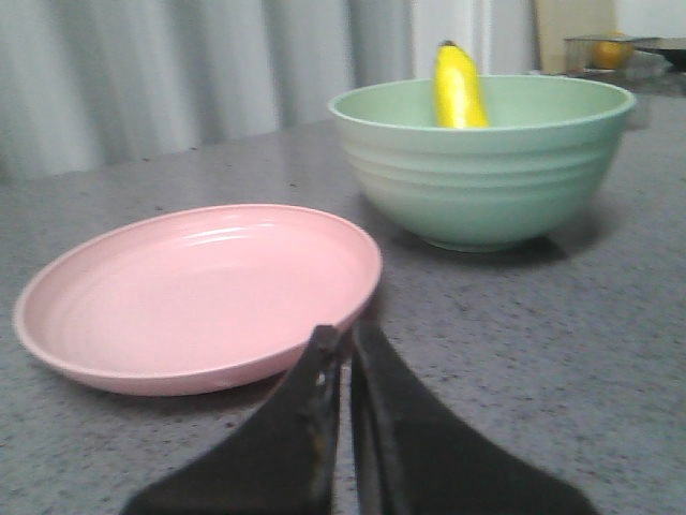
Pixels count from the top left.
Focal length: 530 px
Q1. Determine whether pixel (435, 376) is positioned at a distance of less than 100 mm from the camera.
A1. no

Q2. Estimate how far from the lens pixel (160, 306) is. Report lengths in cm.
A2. 31.1 cm

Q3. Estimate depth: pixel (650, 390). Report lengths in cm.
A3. 23.8 cm

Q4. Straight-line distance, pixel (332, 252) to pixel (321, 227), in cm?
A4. 2.4 cm

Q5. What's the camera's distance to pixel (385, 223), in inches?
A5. 16.6 in

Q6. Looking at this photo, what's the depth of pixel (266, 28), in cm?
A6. 71.9 cm

